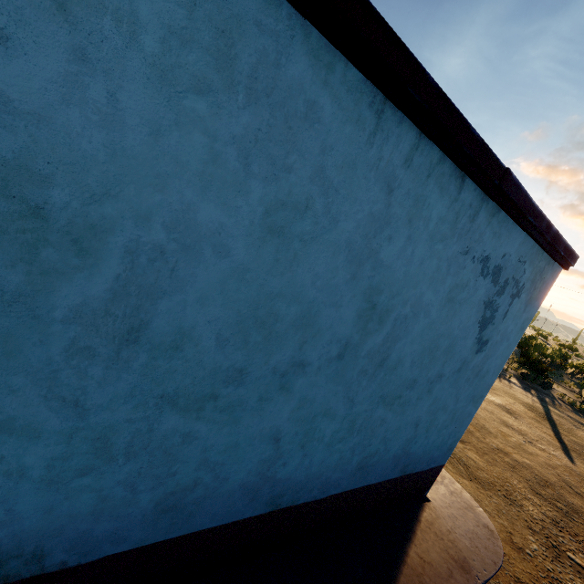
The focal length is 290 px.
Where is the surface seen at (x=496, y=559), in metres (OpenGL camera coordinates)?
(3.43, -4.48, -4.88)

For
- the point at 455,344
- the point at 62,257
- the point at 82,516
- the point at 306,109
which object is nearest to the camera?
the point at 62,257

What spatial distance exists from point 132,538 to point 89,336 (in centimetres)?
193

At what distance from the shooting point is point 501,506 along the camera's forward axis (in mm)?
6316

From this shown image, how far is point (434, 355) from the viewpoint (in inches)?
148

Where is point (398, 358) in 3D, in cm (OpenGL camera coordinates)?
(122, -76, -336)

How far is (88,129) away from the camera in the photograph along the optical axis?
1348 mm

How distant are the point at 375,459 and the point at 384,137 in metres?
3.96

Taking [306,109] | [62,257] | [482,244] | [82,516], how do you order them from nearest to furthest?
[62,257]
[306,109]
[82,516]
[482,244]

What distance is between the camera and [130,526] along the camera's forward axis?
2.35m

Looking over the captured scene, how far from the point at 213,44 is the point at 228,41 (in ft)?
0.26

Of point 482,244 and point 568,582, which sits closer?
point 482,244

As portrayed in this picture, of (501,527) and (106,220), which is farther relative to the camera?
(501,527)

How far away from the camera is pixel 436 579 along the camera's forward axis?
4125mm

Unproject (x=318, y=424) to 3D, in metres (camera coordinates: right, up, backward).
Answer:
(0.27, -1.40, -3.08)

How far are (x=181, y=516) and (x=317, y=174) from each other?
3088 mm

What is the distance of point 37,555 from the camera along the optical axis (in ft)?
6.70

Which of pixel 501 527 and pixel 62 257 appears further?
pixel 501 527

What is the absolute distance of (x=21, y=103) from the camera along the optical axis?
4.00ft

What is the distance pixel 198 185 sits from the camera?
1663 millimetres

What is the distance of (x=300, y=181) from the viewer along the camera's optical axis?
1956 millimetres

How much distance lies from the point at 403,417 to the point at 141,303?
3.68 meters

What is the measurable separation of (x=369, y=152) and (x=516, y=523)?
26.4 feet
